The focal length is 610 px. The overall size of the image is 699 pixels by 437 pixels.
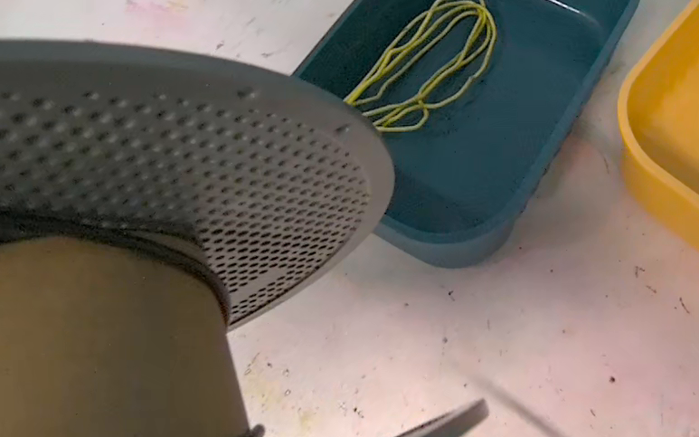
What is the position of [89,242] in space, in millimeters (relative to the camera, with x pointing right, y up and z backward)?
(-49, -4, -129)

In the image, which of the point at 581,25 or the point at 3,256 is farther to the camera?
the point at 581,25

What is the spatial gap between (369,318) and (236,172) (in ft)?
0.86

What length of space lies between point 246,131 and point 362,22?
0.31 meters

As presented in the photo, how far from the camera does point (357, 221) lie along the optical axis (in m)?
0.17

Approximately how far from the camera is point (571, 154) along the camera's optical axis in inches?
15.34

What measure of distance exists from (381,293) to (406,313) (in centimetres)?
2.0

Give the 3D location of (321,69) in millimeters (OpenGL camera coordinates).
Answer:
(-15, 90, -395)

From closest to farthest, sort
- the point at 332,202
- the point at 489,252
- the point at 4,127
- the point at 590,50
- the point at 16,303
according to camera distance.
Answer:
the point at 4,127, the point at 16,303, the point at 332,202, the point at 489,252, the point at 590,50

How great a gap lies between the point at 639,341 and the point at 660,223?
0.235 ft

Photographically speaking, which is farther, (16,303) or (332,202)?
(332,202)

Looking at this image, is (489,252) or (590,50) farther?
(590,50)

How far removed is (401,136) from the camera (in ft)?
1.38

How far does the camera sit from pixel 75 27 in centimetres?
54.7

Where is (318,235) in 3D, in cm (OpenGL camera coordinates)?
(-0.7, -0.4, -16.7)

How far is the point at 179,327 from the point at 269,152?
0.04m

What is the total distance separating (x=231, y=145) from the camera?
0.12 meters

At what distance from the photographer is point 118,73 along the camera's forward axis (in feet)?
0.31

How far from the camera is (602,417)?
32.3 cm

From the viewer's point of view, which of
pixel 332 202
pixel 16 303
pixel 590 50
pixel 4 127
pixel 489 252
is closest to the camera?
pixel 4 127

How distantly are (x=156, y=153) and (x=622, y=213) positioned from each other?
32.4 centimetres

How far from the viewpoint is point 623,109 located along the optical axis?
32.0 cm

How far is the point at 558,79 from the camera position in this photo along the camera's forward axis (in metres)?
0.41
